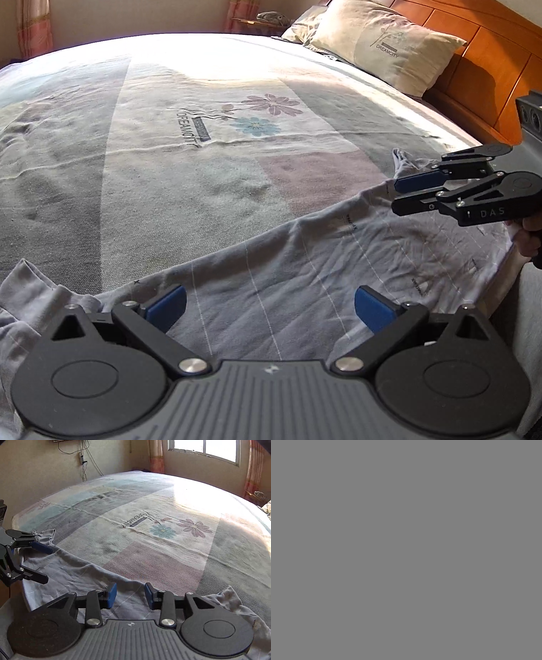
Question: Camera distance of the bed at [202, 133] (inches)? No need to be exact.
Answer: 13 in

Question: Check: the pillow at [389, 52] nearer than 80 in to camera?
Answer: Yep

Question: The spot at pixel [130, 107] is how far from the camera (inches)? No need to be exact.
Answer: 14 in

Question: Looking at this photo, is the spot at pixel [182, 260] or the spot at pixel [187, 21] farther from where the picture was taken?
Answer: The spot at pixel [187, 21]

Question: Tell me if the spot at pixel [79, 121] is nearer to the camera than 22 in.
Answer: Yep

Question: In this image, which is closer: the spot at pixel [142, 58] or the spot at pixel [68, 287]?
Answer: The spot at pixel [68, 287]

